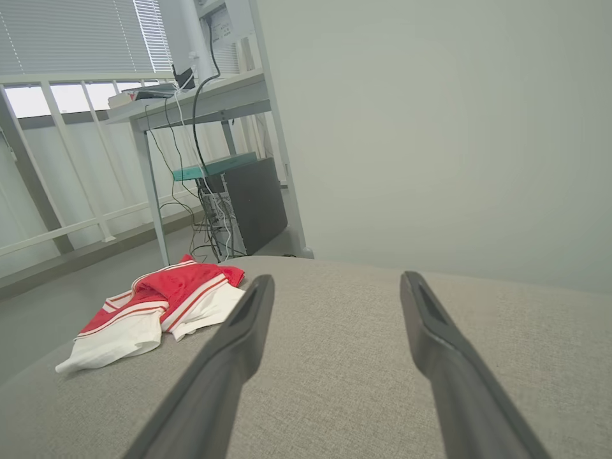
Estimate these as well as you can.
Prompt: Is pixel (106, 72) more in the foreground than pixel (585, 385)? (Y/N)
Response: N

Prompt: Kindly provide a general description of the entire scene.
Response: The photograph shows an indoor space viewed from just above a speckled beige surface, with two grey gripper fingers extending into the foreground. A crumpled red and white piece of fabric lies on the left, and behind it stand a desk with hanging cables, a dark box-shaped object beneath it and a white railing. A plain, pale wall or partition fills much of the right side.

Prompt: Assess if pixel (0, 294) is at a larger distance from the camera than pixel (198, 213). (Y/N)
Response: N

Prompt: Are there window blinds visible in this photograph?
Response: Yes, window blinds are visible in the upper left of the photograph.

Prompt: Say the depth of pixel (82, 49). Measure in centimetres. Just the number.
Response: 228

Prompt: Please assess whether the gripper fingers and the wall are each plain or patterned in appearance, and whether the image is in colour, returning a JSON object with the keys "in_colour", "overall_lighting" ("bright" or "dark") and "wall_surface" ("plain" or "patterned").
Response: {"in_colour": true, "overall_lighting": "bright", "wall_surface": "plain"}

